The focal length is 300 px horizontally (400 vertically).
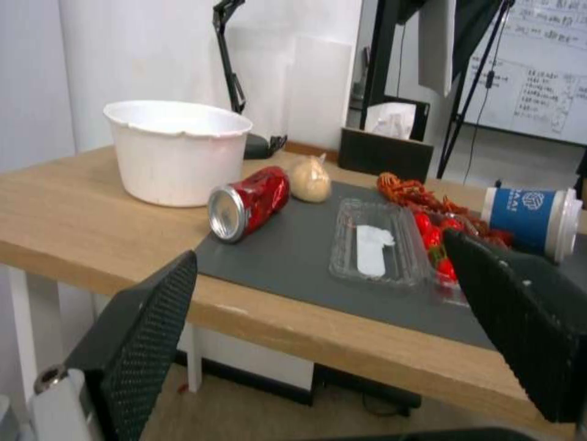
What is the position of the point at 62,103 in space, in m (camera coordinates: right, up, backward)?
(-0.757, 0.293, -0.963)

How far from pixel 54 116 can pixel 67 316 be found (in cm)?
54.6

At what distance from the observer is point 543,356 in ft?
0.249

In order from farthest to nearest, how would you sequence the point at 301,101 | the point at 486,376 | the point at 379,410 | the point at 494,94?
the point at 494,94 → the point at 379,410 → the point at 301,101 → the point at 486,376

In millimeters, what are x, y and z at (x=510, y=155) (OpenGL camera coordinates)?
(1916, 447, -2595)

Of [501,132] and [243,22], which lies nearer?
[243,22]

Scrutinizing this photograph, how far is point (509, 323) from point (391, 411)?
4.264 ft

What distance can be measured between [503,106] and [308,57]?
7.352 feet

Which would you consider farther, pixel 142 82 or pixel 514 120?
pixel 514 120

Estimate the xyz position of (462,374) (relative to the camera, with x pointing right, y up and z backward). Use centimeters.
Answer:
(14.6, -9.8, -25.5)

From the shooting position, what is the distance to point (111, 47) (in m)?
0.944

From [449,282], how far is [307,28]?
0.683 m

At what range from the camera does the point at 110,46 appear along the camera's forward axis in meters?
0.944

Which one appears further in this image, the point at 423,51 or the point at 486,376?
the point at 423,51

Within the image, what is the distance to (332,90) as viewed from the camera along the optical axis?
802 millimetres

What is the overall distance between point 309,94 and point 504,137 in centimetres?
252.6

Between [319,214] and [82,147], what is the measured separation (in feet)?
3.280

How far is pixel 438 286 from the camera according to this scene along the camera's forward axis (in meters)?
0.329

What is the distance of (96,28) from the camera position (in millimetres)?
937

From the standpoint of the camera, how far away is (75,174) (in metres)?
0.506

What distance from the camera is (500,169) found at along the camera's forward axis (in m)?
2.649

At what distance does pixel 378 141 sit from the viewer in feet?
2.441

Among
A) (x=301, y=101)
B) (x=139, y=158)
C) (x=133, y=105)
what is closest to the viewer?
(x=139, y=158)
